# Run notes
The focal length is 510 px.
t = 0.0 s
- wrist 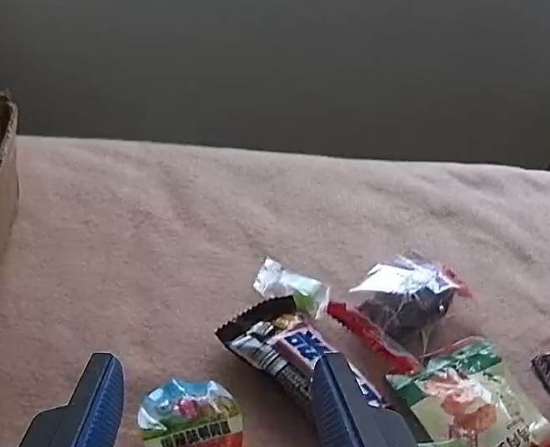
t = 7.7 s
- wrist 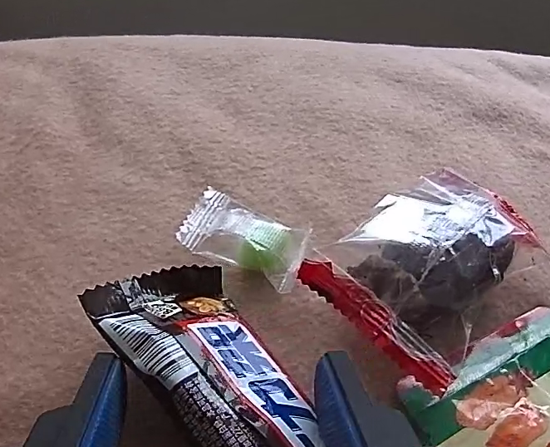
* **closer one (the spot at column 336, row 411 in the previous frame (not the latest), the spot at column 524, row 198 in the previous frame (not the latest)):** The spot at column 336, row 411 in the previous frame (not the latest)
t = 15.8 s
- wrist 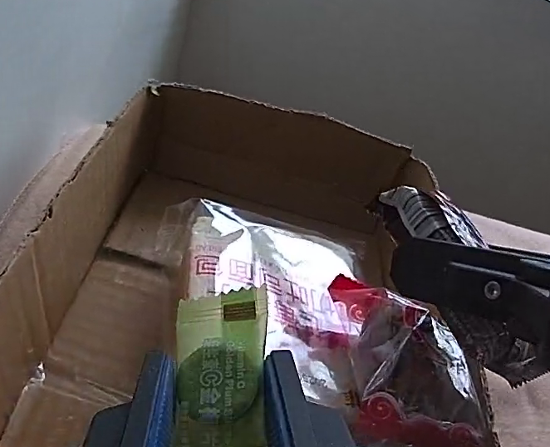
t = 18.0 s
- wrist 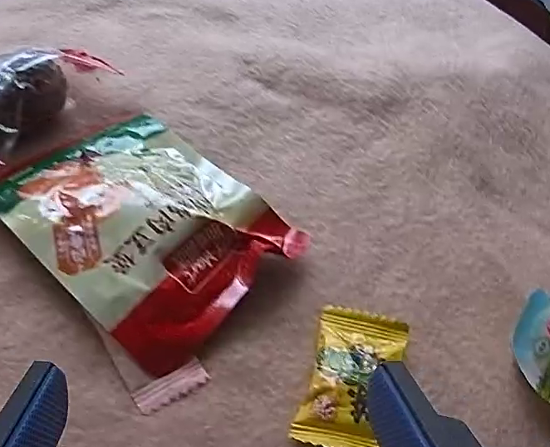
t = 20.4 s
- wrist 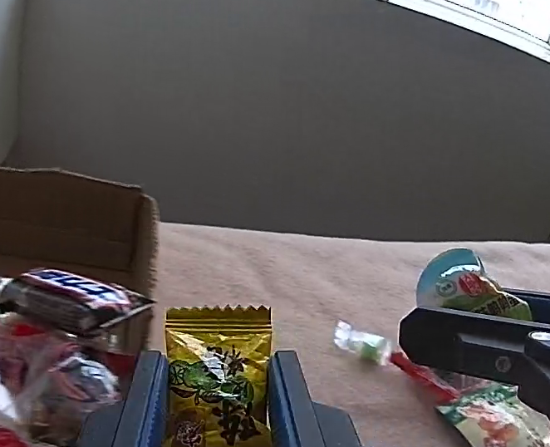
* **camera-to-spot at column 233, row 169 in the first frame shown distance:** 330 mm
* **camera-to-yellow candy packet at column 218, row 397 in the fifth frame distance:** 114 mm
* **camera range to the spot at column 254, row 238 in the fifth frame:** 408 mm
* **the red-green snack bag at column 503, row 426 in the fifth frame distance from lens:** 283 mm
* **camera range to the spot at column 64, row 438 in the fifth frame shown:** 162 mm
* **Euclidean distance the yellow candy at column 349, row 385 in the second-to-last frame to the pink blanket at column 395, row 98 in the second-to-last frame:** 153 mm
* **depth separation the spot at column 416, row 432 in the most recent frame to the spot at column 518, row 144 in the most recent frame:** 637 mm
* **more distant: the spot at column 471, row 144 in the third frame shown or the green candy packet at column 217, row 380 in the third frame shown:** The spot at column 471, row 144 in the third frame shown
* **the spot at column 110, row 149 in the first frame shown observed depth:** 315 mm
